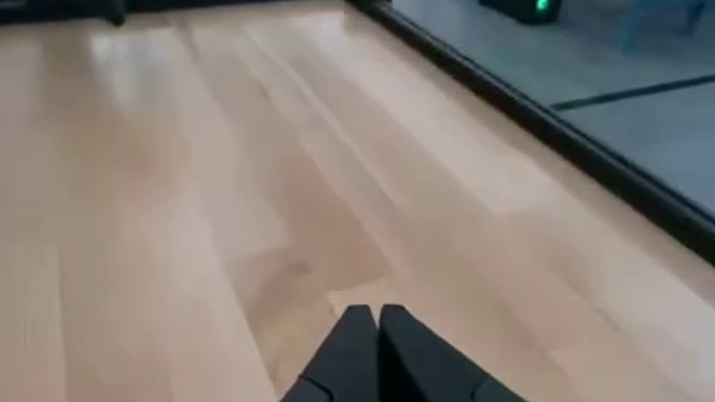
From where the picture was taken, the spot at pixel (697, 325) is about 0.32 m away.
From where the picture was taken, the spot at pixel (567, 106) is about 2.59 m away.
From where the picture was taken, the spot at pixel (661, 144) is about 2.39 m away.
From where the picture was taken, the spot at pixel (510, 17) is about 3.55 m away.
